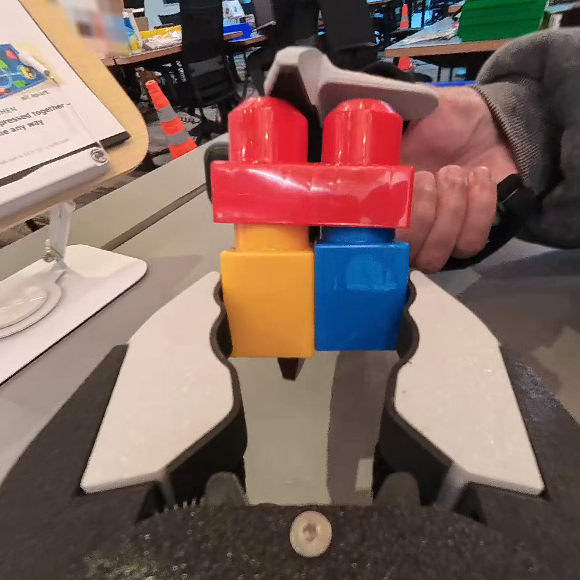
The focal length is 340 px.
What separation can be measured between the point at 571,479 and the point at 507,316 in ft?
0.776

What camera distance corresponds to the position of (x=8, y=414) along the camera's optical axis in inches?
10.79

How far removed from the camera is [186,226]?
47.1 centimetres

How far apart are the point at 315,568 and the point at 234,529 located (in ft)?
0.041

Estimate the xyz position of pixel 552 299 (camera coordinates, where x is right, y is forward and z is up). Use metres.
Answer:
(0.215, 0.260, -0.007)

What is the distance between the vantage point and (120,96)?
0.340 metres

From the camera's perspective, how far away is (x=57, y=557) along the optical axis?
5.2 cm

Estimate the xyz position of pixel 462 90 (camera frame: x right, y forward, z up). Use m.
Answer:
(0.106, 0.201, 0.122)

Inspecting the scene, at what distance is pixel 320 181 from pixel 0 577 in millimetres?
101

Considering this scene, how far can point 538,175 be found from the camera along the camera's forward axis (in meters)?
0.210

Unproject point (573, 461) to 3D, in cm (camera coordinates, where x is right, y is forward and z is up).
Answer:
(5.2, 5.8, -3.1)

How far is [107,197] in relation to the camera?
23.71 inches

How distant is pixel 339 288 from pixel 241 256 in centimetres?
3.3

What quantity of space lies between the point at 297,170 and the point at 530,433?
0.283 feet

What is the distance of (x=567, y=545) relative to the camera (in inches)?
1.85

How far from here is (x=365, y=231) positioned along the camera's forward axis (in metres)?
0.107

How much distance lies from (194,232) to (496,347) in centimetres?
42.0

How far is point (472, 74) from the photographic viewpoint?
144.2cm
